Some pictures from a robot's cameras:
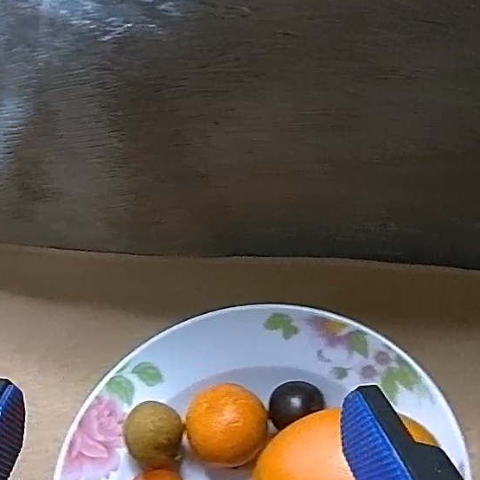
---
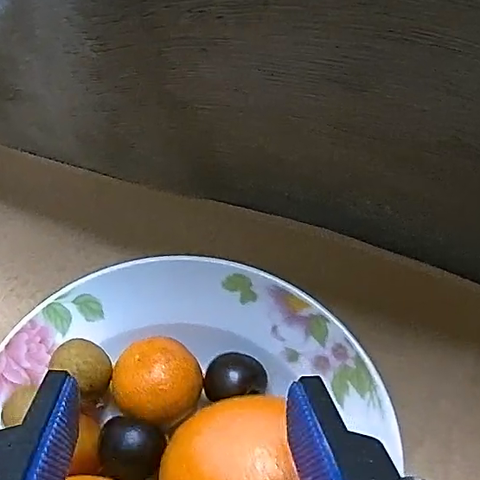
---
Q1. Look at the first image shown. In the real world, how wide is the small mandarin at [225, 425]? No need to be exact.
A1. 37 mm

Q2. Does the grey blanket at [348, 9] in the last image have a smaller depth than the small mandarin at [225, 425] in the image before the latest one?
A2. Yes

